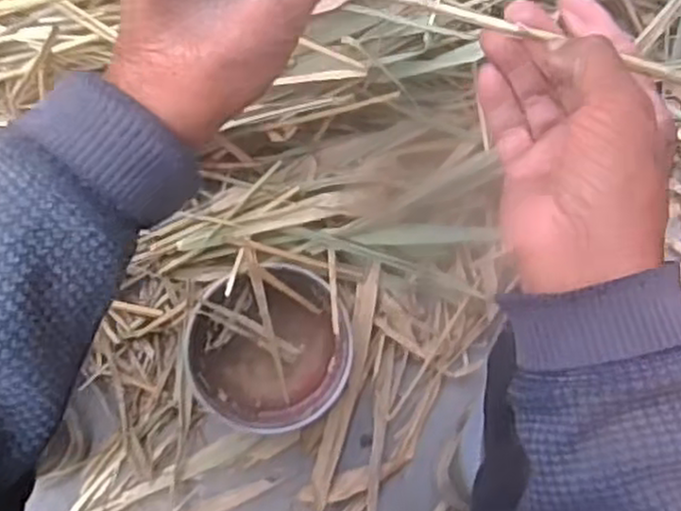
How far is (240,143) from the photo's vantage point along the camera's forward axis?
72.0 cm

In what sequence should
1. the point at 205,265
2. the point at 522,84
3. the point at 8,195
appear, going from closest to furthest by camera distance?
the point at 8,195 < the point at 522,84 < the point at 205,265

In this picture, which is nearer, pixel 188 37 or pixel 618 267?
pixel 188 37

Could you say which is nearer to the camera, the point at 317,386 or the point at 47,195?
the point at 47,195

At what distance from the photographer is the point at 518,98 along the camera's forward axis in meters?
0.360

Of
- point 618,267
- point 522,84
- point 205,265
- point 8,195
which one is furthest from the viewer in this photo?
point 205,265

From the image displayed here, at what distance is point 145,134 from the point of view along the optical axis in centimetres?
27.3

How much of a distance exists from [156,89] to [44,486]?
630mm

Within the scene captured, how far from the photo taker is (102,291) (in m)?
0.295

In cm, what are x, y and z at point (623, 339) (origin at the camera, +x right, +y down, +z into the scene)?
(11.2, 3.3, 28.6)

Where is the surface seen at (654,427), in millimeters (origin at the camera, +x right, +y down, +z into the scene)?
(122, 66, 283)

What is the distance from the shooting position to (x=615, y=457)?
284 millimetres

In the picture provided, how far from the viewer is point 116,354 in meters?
0.777

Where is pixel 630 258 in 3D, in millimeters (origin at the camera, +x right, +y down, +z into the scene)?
(118, 1, 291)

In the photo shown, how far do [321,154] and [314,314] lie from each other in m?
0.172

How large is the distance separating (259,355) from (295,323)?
0.176ft

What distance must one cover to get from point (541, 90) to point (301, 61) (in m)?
0.310

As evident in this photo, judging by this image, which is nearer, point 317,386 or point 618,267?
point 618,267

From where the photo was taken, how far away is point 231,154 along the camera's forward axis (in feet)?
2.329

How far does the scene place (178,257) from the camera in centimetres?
75.6

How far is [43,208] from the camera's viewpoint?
0.876 ft

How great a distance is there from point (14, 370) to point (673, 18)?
716mm

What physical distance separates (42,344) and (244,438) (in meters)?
0.540
